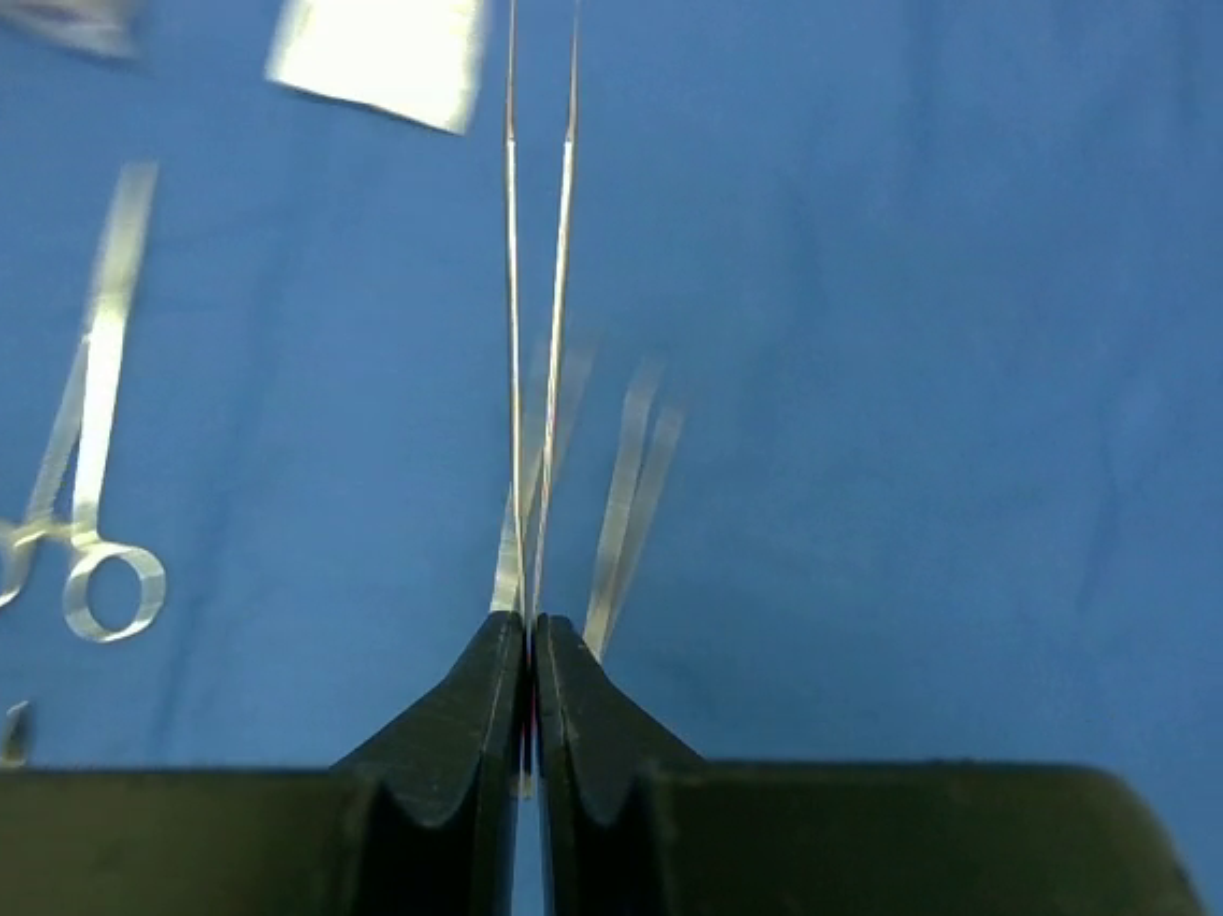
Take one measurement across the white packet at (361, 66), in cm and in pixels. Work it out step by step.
True size ≈ 7.2 cm
Edges: (267, 66), (480, 66)
Size in the image = 480 − 267 = 213 px
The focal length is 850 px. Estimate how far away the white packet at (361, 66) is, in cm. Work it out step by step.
Depth = focal length × true size / size in the image = 850 × 7.2 / 213 = 28.7 cm
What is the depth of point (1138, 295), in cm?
30.7
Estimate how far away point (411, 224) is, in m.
0.29
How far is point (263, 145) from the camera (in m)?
0.28
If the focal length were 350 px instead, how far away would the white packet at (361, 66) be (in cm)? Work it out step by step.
Depth = focal length × true size / size in the image = 350 × 7.2 / 213 = 11.8 cm
